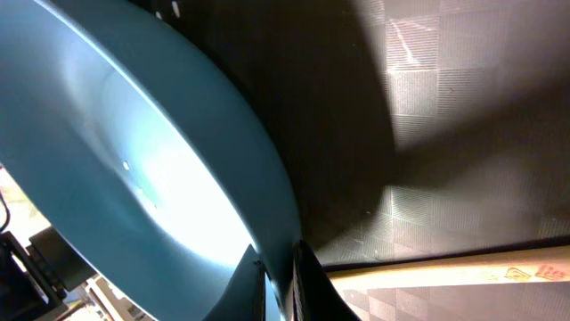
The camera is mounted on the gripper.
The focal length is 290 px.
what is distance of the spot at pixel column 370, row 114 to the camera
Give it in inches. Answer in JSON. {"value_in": 3.5}
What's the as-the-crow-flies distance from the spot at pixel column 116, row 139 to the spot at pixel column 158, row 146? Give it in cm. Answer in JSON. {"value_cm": 3.7}
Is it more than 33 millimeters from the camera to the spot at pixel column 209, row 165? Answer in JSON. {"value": true}
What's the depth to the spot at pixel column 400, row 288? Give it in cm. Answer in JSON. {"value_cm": 11.3}
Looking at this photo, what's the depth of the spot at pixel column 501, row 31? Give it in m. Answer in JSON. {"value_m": 0.060}
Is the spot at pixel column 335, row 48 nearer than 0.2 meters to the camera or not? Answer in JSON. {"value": true}
